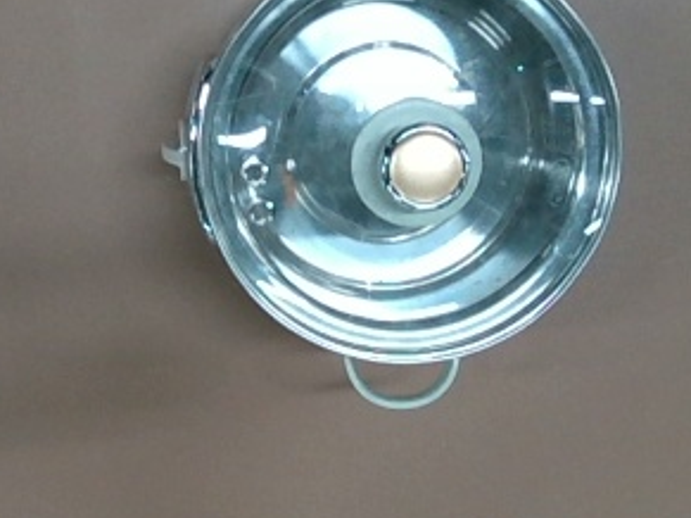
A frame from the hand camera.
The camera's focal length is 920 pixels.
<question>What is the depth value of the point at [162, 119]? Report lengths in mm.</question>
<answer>632 mm.</answer>
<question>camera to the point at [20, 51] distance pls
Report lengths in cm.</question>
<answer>61.2 cm.</answer>
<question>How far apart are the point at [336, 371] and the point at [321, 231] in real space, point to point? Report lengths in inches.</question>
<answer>5.2 in.</answer>
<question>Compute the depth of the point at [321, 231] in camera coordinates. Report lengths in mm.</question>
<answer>594 mm.</answer>
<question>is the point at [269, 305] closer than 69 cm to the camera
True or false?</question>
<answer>True.</answer>
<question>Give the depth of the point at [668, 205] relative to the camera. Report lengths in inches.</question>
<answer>26.7 in.</answer>
